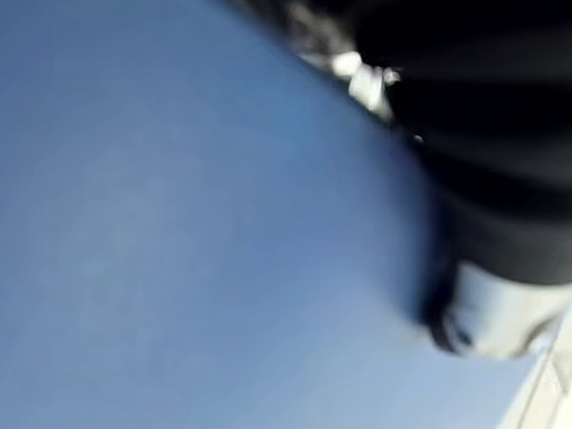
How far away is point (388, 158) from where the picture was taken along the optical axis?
3.10 inches

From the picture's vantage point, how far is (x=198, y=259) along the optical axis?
2.51 inches

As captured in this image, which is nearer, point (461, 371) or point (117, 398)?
point (117, 398)

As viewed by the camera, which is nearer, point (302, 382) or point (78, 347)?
point (78, 347)

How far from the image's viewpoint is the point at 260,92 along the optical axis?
2.47 inches

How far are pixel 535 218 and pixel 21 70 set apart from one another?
0.244 feet

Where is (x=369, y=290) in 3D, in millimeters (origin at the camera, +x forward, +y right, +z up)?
(88, 19, -17)

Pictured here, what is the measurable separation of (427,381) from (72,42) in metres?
0.110

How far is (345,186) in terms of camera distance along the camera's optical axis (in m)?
0.076

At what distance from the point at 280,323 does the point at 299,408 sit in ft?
0.075

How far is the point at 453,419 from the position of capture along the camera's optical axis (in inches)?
4.80

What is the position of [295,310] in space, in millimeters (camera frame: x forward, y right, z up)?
(76, 2, -19)

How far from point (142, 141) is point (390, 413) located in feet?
0.308

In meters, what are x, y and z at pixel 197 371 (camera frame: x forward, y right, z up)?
(0.069, -0.016, -0.028)

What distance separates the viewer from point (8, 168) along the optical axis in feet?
0.177

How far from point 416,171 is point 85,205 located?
2.42 inches

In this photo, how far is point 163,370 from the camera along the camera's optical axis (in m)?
0.066

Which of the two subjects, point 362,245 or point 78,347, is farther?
point 362,245

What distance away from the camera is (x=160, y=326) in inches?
2.47

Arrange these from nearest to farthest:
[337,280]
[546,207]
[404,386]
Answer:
[546,207]
[337,280]
[404,386]

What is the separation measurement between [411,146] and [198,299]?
0.052m

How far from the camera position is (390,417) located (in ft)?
0.346

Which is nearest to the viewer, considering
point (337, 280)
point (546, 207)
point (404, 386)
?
point (546, 207)
